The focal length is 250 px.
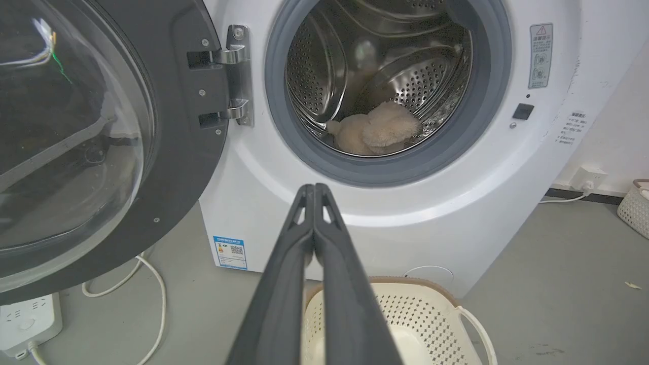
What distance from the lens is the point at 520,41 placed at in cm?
30.0

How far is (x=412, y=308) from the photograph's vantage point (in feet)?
1.676

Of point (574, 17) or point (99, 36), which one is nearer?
point (99, 36)

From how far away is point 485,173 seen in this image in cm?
40.7

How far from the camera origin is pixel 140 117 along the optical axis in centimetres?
27.0

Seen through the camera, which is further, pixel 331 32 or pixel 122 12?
pixel 331 32

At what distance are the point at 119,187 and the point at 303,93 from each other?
574 millimetres

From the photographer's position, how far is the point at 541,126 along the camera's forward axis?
0.346 meters

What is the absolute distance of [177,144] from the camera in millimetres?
316

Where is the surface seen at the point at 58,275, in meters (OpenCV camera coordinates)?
(-0.330, 0.125, 0.298)

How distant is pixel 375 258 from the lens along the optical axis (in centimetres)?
52.6

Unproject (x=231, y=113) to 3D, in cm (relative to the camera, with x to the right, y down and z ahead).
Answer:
(-12.6, -9.0, 35.4)

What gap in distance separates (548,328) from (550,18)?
0.693 m

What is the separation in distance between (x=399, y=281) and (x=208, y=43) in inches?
19.61

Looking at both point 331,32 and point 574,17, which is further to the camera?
point 331,32

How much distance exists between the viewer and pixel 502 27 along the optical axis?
291mm

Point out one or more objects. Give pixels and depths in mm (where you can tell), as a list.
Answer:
- cream basket [431,324]: 496 mm
- black-framed glass door [101,137]
- beige plush laundry [372,135]: 574 mm
- white power strip [31,319]
- white washing machine [405,203]: 459 mm

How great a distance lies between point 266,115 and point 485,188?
1.250ft
